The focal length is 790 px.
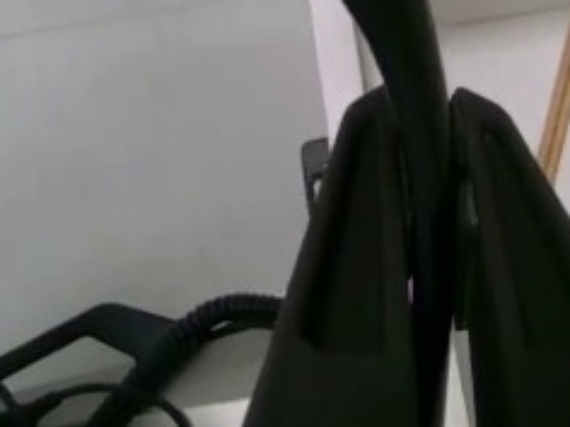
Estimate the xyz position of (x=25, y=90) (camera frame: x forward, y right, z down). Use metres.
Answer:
(0.999, -0.318, -0.155)

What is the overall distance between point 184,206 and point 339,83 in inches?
24.22

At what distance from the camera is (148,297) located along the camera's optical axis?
90.1 cm

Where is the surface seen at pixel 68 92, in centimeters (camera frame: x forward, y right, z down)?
(98.3, -26.2, -15.0)

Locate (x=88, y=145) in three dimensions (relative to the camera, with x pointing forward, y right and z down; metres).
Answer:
(0.961, -0.231, -0.083)

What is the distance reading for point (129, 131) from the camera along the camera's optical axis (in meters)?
0.952

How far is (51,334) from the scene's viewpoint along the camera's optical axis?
688 millimetres

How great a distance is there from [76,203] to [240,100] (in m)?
0.225

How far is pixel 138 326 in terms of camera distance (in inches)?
26.28

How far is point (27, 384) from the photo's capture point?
68.3 centimetres

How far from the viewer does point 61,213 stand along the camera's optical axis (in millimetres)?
948

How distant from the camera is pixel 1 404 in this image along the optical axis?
61.3 centimetres

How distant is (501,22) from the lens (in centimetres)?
48.3

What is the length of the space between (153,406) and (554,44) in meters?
0.391

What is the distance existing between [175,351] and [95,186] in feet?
1.207

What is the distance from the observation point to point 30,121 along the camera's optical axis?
3.234 feet
